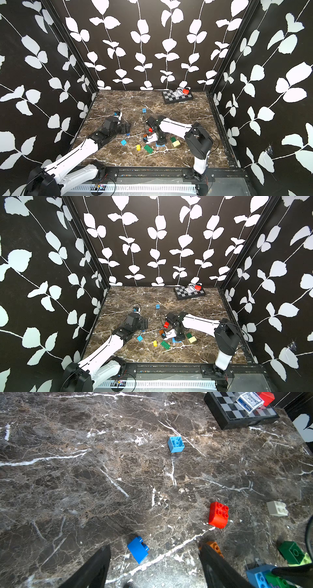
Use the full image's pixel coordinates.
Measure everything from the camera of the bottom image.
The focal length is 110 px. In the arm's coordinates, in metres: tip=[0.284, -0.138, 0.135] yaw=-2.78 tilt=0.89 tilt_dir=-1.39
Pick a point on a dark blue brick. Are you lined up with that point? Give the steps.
Dark blue brick: at (137, 549)
Going straight down, the gripper lands at: (141, 543)
Offset right in the image: about -0.005 m
Offset up in the image: about -0.008 m
Image right, in the arm's axes = (cos(yaw), sin(yaw)) = (cos(-2.78), sin(-2.78)) = (-0.935, -0.354)
Image up, in the arm's axes = (-sin(yaw), cos(yaw)) = (0.354, -0.935)
Move = offset right * image right + offset up * image up = -0.005 * (-0.935, -0.354) + (-0.008) * (0.354, -0.935) = (0.002, 0.009) m
Target = tip + move = (0.284, -0.138) + (0.002, 0.009) = (0.286, -0.129) m
Distance to move = sqrt(0.002^2 + 0.009^2) = 0.009 m
Lined up (within 0.02 m)? 0.009 < 0.02, so yes
